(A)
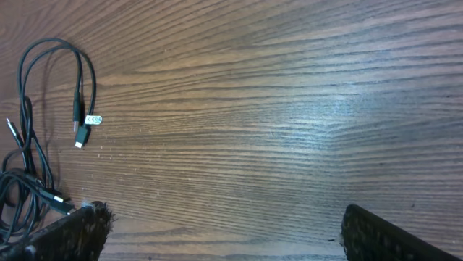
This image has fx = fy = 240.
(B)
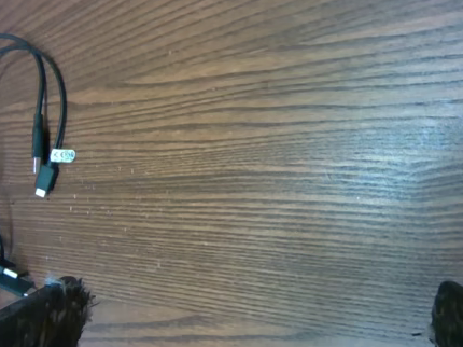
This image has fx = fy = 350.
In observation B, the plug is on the left.
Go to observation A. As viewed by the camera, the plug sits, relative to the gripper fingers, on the left.
